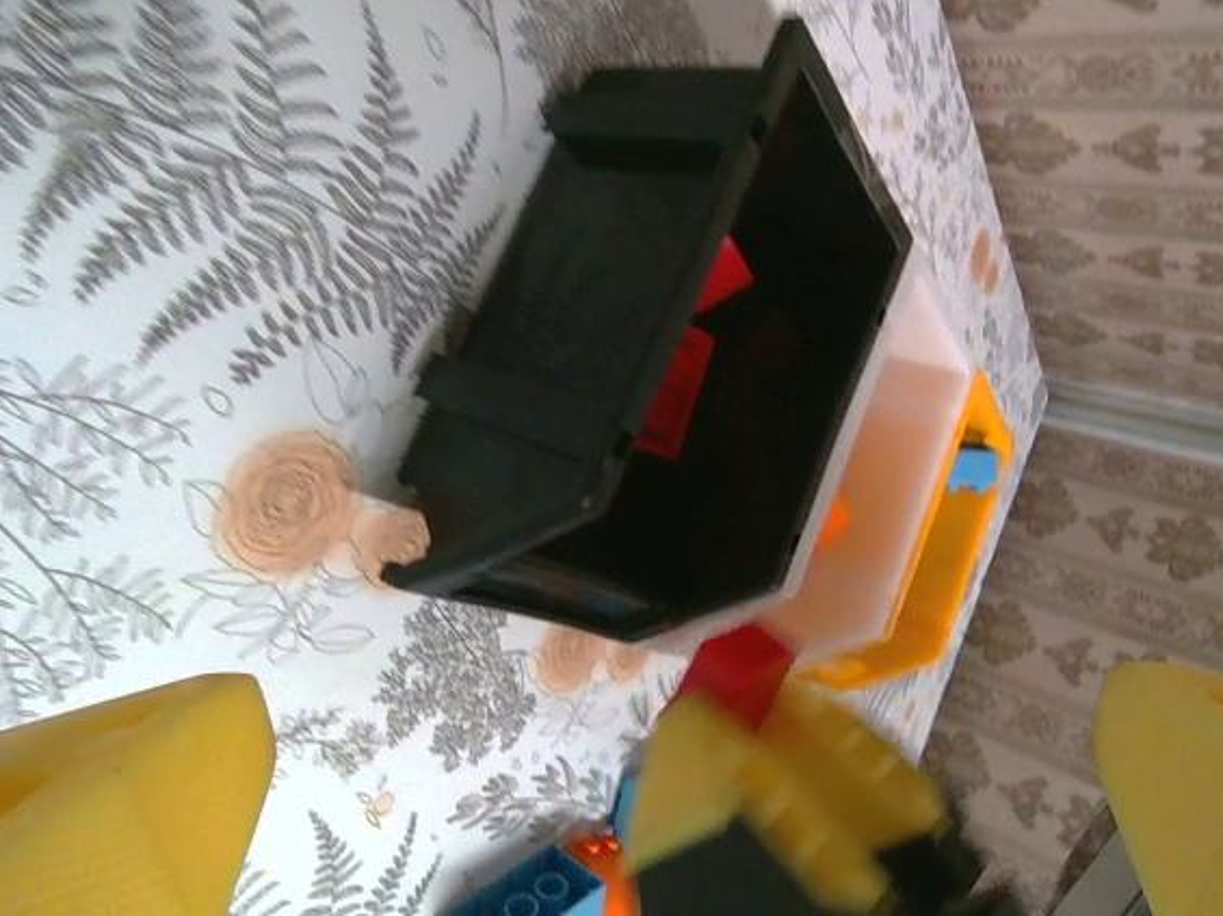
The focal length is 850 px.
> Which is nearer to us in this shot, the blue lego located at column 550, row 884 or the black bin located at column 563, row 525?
The black bin
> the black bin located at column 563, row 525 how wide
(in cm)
12.9 cm
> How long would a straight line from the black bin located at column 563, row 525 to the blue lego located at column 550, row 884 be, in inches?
8.5 in
